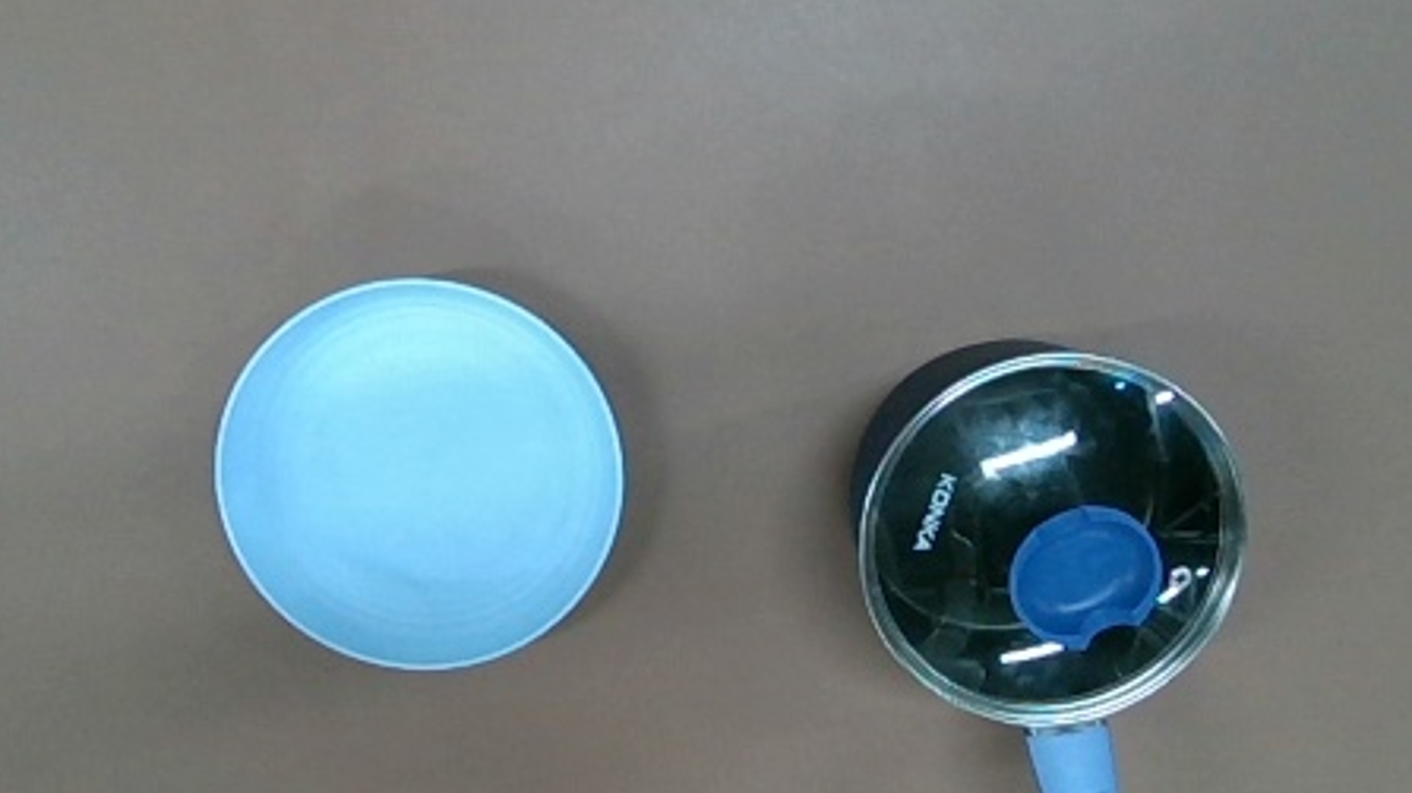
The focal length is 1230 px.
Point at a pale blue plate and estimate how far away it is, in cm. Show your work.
Location: (421, 472)
Edge pixels: (216, 475), (623, 475)
Span in pixels = 623 − 216 = 407 px
Physical span ≈ 20.3 cm
Distance from the camera = focal length × physical span ÷ span in pixels = 1230 × 20.3 ÷ 407 = 61.3 cm
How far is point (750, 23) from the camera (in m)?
0.590
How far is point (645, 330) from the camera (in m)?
0.620
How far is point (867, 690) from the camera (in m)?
0.652
